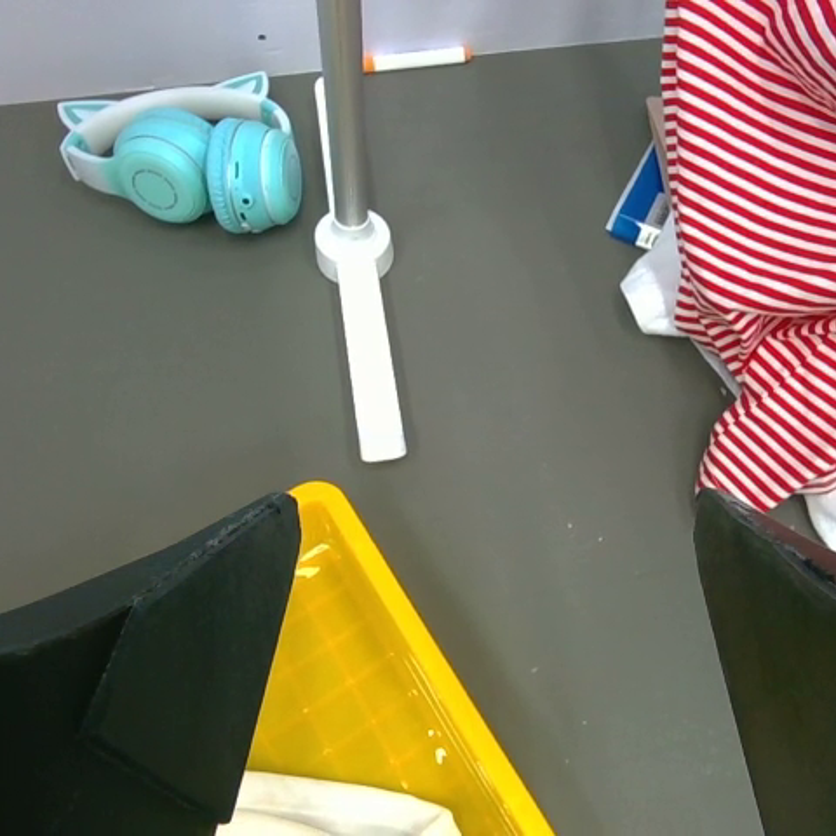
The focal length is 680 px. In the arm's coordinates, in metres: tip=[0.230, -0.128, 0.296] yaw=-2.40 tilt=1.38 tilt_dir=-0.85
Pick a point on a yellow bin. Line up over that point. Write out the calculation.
Yellow bin: pixel (366, 706)
Going straight down, the gripper lands at: (469, 689)
Error right in the picture ≈ -0.059 m
Error up in the picture ≈ -0.010 m
Picture right, in the arm's axes = (cos(yaw), sin(yaw)) = (cos(-2.40), sin(-2.40)) = (-0.737, -0.675)
Picture up, in the arm's axes = (-sin(yaw), cos(yaw)) = (0.675, -0.737)
Move = error right × picture right + error up × picture up = -0.059 × (-0.737, -0.675) + (-0.010) × (0.675, -0.737) = (0.037, 0.047) m
Goal = tip + move = (0.230, -0.128) + (0.037, 0.047) = (0.267, -0.081) m
Length of the move = √(0.037² + 0.047²) = 0.060 m
Lined up before the move (within 0.02 m)? 0.060 ≥ 0.02, so no
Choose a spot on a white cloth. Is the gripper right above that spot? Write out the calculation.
White cloth: pixel (277, 805)
Going straight down, the gripper lands at: (469, 689)
Error right in the picture ≈ -0.100 m
Error up in the picture ≈ -0.060 m
Picture right, in the arm's axes = (cos(yaw), sin(yaw)) = (cos(-2.40), sin(-2.40)) = (-0.737, -0.675)
Picture up, in the arm's axes = (-sin(yaw), cos(yaw)) = (0.675, -0.737)
Move = error right × picture right + error up × picture up = -0.100 × (-0.737, -0.675) + (-0.060) × (0.675, -0.737) = (0.033, 0.112) m
Goal = tip + move = (0.230, -0.128) + (0.033, 0.112) = (0.263, -0.016) m
Length of the move = √(0.033² + 0.112²) = 0.117 m
Lined up (within 0.02 m)? 0.117 ≥ 0.02, so no
